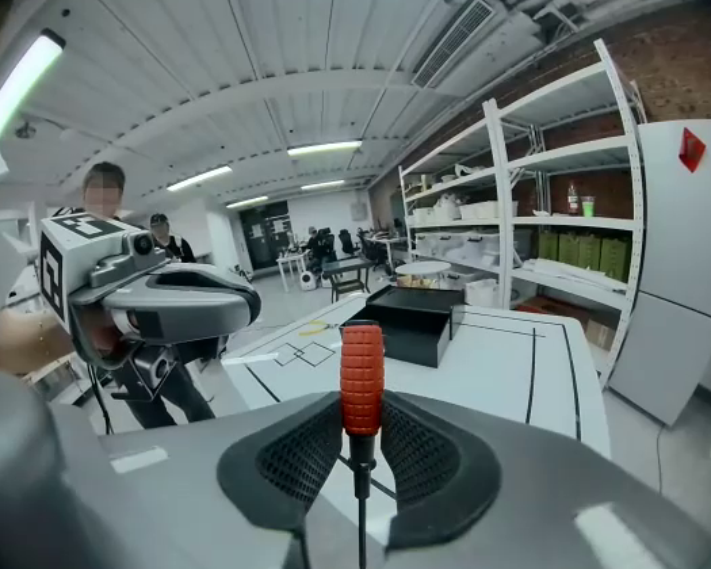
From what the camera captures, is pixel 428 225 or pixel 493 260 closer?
pixel 493 260

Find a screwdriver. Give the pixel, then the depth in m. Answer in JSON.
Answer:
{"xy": [360, 375], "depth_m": 0.103}

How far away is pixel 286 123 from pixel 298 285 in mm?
3299

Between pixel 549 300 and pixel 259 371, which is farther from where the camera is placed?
pixel 549 300

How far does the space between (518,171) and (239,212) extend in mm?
6295

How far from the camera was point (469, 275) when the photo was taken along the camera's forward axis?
2003 mm

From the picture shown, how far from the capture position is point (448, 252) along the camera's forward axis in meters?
2.254

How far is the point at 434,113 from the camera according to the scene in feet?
9.142

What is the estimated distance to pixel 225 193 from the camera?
5.001 metres

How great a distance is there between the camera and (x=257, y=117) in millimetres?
2260

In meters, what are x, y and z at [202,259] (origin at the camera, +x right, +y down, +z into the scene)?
(-3.960, -0.668, 4.602)

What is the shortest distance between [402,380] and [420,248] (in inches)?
106.47

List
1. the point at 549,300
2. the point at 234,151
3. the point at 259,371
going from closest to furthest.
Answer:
the point at 259,371 < the point at 549,300 < the point at 234,151

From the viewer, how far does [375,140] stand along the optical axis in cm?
382.2

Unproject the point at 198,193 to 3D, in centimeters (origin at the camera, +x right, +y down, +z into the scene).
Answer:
(-399.6, -234.2, 425.6)

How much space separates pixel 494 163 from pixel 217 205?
6.305m

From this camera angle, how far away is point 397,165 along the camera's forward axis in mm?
4602

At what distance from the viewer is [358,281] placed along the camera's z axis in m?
2.950
